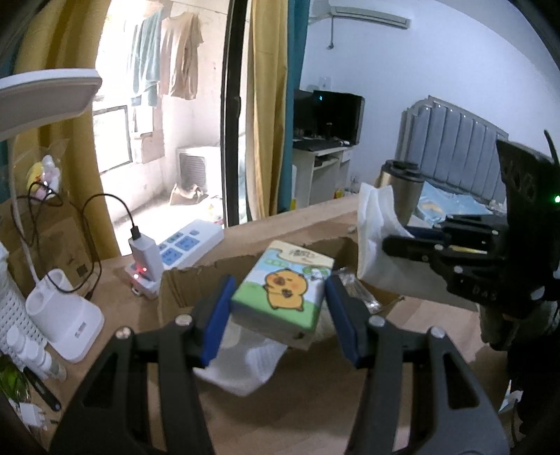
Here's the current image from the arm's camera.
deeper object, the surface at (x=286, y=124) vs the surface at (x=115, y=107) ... the surface at (x=115, y=107)
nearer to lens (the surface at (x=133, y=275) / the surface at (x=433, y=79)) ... the surface at (x=133, y=275)
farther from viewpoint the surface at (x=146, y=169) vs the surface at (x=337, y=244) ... the surface at (x=146, y=169)
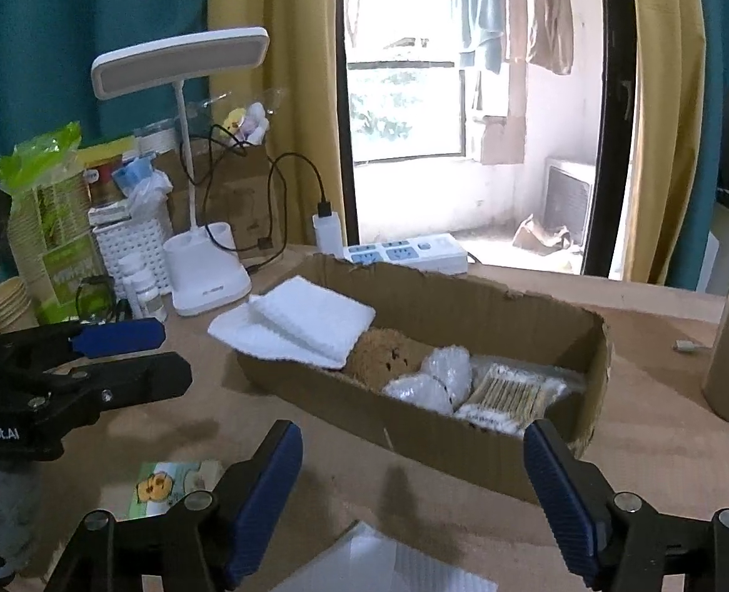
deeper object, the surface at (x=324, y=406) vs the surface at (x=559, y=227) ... the surface at (x=559, y=227)
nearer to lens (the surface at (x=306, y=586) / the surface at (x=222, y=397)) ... the surface at (x=306, y=586)
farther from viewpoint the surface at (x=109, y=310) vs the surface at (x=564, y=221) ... the surface at (x=564, y=221)
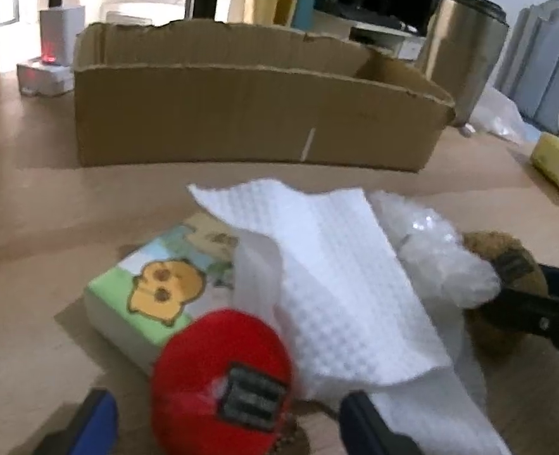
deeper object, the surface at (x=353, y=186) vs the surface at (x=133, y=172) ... the surface at (x=353, y=186)
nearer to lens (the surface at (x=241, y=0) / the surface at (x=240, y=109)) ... the surface at (x=240, y=109)
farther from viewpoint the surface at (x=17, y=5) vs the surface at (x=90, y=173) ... the surface at (x=17, y=5)
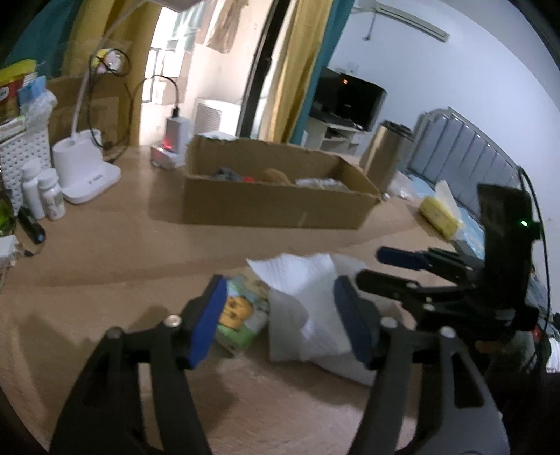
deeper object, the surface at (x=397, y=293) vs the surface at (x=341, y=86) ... the surface at (x=341, y=86)
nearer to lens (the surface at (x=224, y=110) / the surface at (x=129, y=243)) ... the surface at (x=129, y=243)
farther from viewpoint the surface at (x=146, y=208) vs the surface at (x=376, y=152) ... the surface at (x=376, y=152)
